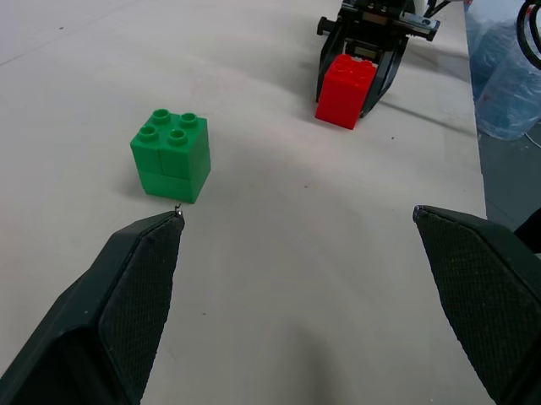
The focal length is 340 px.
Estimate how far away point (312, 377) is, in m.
0.133
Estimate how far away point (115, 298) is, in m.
0.060
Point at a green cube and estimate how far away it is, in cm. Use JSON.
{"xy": [172, 155], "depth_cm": 16.2}
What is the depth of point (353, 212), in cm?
19.5
